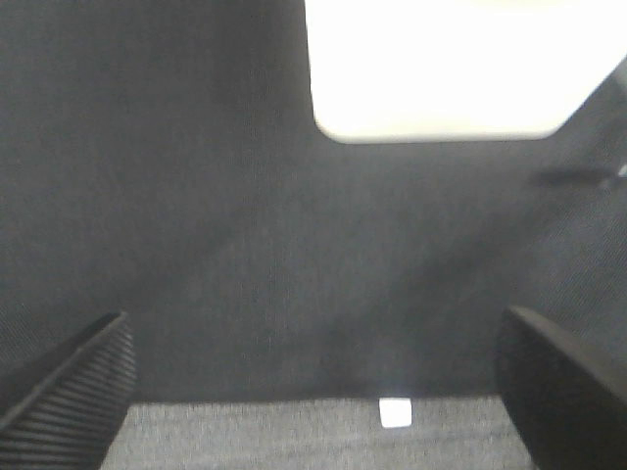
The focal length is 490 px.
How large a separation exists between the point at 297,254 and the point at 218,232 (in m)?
0.062

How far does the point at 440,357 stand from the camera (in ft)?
1.093

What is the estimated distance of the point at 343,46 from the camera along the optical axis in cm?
30.4

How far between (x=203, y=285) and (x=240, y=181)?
89 millimetres

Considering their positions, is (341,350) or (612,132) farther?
(612,132)

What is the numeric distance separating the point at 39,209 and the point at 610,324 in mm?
425

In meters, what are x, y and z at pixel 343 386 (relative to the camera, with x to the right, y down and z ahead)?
(0.020, 0.111, 0.324)

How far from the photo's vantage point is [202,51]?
17.59 inches

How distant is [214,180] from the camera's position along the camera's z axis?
1.281ft

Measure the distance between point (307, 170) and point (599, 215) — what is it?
0.749 feet

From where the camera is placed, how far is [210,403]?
31.9 cm

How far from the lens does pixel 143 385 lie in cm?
32.3

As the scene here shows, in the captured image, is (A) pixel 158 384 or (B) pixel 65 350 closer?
(B) pixel 65 350

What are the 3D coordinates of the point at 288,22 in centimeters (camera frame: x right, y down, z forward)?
(-2.4, -18.5, 46.4)

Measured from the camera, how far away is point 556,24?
0.281 m

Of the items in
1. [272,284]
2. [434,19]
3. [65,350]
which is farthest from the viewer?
[272,284]

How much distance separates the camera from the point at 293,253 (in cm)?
36.5

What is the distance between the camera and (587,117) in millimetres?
421

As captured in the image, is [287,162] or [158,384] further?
[287,162]

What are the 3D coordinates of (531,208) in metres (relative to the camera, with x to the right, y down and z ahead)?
(0.169, -0.008, 0.384)

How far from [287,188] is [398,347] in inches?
5.77

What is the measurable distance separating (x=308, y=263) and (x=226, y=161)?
0.363 feet

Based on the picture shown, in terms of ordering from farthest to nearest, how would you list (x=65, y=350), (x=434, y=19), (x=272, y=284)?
(x=272, y=284) → (x=434, y=19) → (x=65, y=350)
